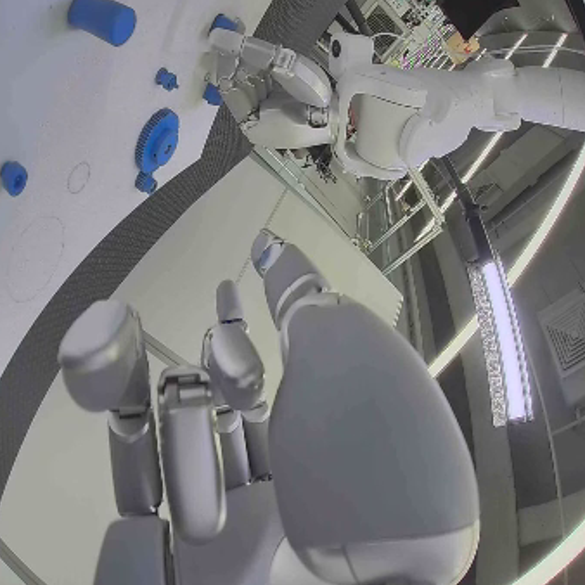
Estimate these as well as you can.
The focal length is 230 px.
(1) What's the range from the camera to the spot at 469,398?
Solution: 187.6 cm
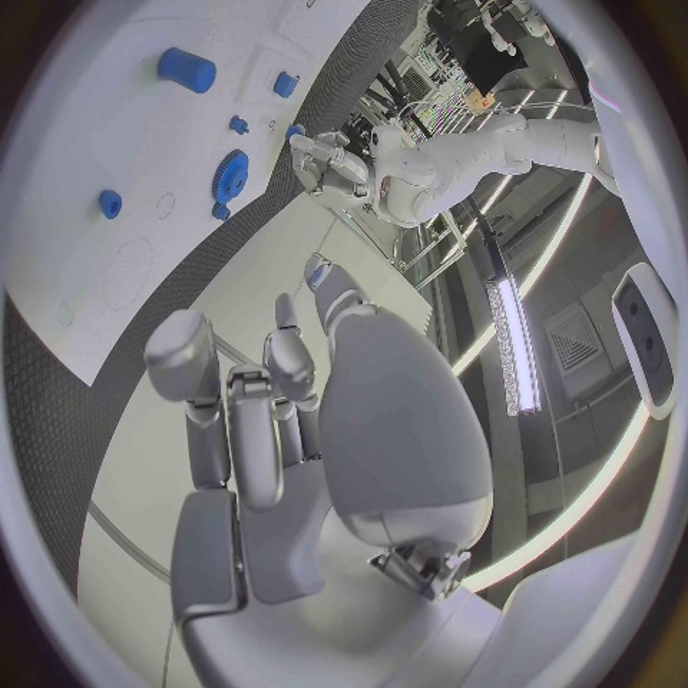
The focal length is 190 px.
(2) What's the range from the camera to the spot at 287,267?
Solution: 120.5 cm
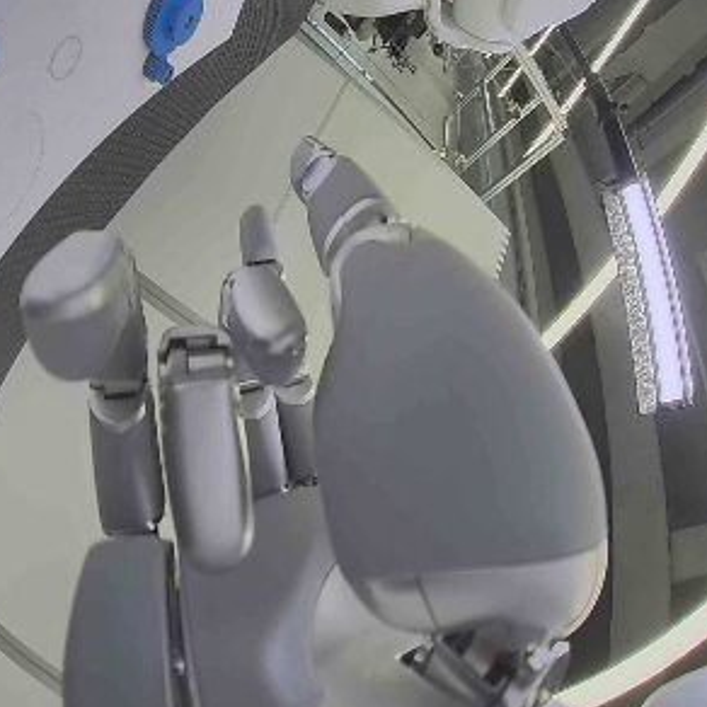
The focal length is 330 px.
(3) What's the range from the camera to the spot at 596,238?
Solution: 218.0 cm
